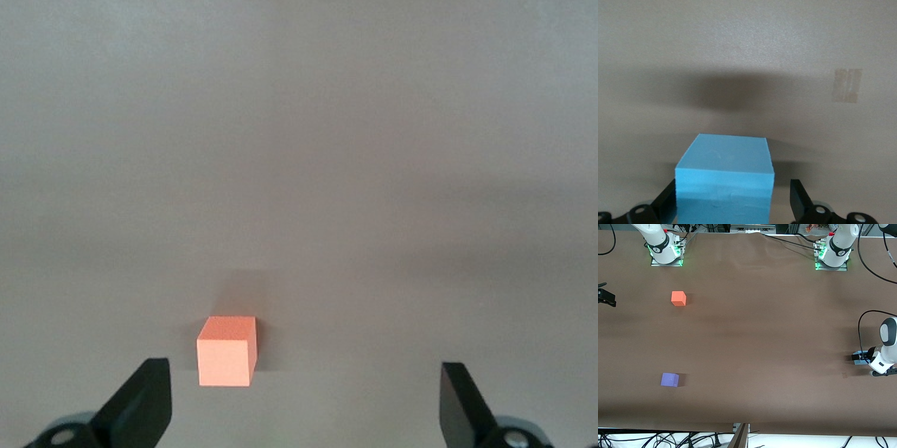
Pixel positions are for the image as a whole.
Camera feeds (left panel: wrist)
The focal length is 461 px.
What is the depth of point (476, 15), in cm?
50.6
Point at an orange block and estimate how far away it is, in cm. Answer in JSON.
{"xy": [227, 352], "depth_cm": 54.3}
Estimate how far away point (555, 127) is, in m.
0.540
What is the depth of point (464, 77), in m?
0.523
